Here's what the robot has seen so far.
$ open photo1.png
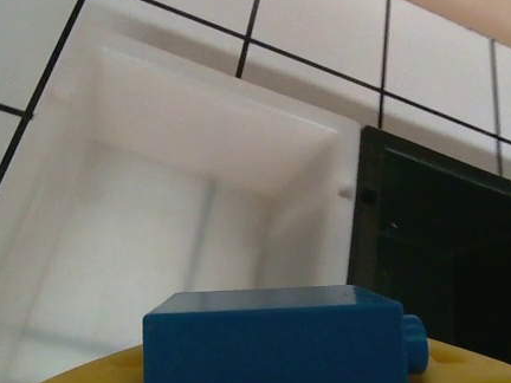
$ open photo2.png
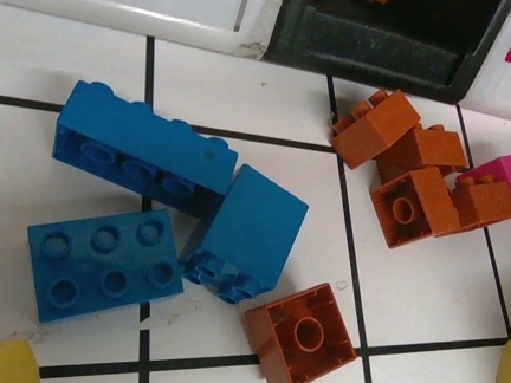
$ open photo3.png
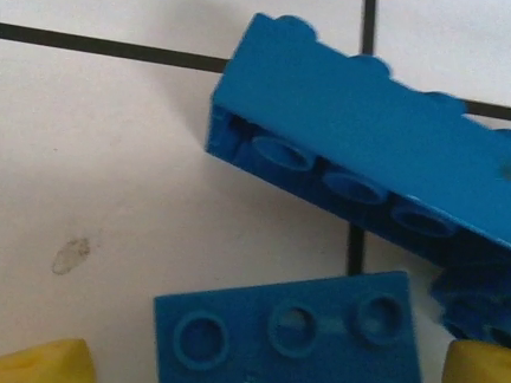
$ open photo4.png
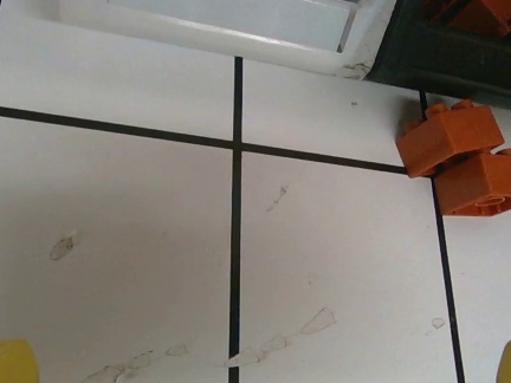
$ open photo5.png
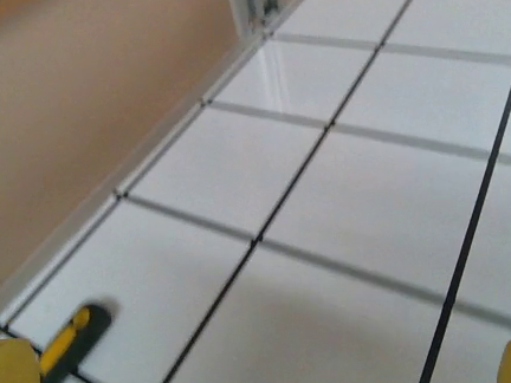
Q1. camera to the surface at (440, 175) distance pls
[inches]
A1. Around 10.2 inches

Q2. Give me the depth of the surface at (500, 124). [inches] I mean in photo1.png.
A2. Around 13.8 inches

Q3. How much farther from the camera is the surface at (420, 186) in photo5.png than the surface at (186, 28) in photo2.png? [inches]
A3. 2.5 inches

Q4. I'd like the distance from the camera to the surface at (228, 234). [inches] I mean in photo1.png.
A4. Around 9.6 inches

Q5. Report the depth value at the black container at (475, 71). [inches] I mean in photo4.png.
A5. Around 8.1 inches

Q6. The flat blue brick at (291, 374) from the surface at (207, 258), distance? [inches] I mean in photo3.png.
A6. Around 1.3 inches

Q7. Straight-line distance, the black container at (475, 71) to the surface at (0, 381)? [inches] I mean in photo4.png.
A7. Around 8.2 inches

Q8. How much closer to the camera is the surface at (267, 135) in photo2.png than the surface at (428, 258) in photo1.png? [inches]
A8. 2.0 inches

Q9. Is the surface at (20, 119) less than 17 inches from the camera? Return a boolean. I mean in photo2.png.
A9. True

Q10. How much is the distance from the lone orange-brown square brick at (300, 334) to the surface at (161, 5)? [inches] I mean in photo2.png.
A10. Around 5.6 inches

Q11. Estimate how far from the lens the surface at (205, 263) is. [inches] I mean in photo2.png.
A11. Around 6.5 inches

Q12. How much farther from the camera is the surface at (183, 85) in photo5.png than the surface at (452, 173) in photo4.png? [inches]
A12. 8.8 inches

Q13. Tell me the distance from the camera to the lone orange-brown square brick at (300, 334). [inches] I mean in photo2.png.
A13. Around 7.4 inches

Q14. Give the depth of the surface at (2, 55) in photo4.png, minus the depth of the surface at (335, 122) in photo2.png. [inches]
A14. -2.9 inches

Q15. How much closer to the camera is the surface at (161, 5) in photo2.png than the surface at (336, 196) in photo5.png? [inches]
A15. 3.1 inches

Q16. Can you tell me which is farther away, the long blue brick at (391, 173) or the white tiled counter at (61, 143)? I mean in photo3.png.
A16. The white tiled counter

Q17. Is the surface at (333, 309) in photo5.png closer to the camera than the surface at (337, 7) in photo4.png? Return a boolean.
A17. False

